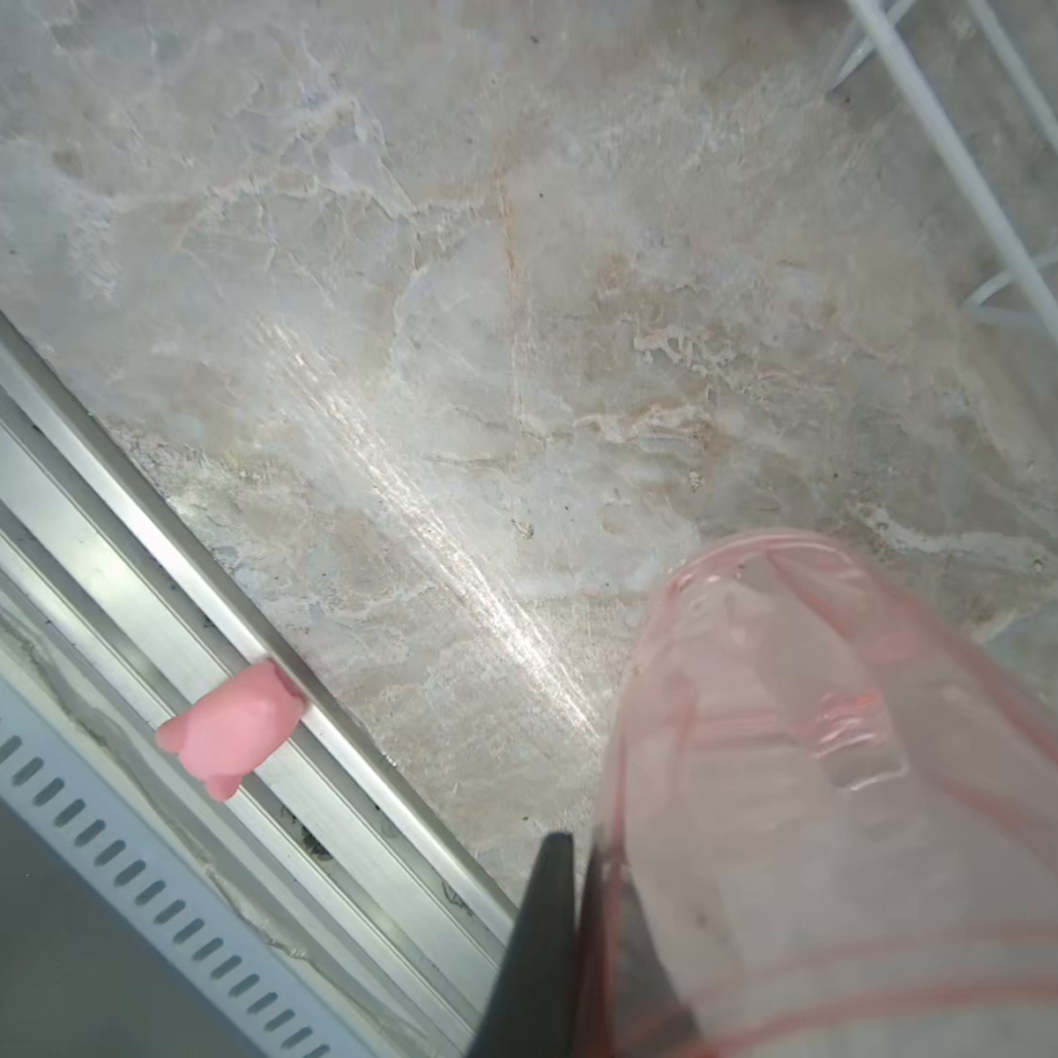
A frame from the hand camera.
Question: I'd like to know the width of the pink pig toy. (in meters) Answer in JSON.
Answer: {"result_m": 0.030}

